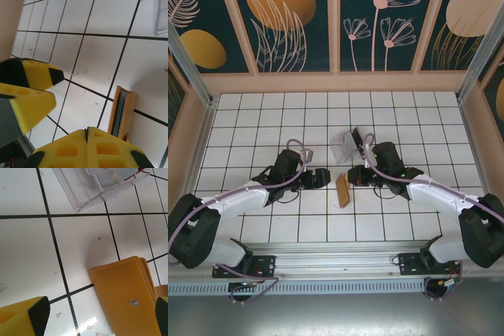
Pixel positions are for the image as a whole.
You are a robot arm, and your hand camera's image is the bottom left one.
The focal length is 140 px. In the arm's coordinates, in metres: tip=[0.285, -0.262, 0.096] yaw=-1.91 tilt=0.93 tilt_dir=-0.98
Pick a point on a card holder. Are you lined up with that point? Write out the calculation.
Card holder: pixel (123, 297)
Going straight down, the gripper lands at: (55, 295)
Offset right in the picture ≈ 0.069 m
Offset up in the picture ≈ -0.002 m
Picture right, in the arm's axes = (cos(yaw), sin(yaw)) = (cos(-1.91), sin(-1.91)) = (-0.333, -0.943)
Picture up, in the arm's axes = (-sin(yaw), cos(yaw)) = (0.943, -0.333)
Move = offset right · picture right + offset up · picture up = 0.069 · (-0.333, -0.943) + (-0.002) · (0.943, -0.333) = (-0.025, -0.064) m
Goal = tip + move = (0.285, -0.262) + (-0.025, -0.064) = (0.260, -0.326) m
Distance to move = √((-0.025)² + (-0.064)²) = 0.069 m
Lined up (within 0.02 m)? 0.069 ≥ 0.02, so no
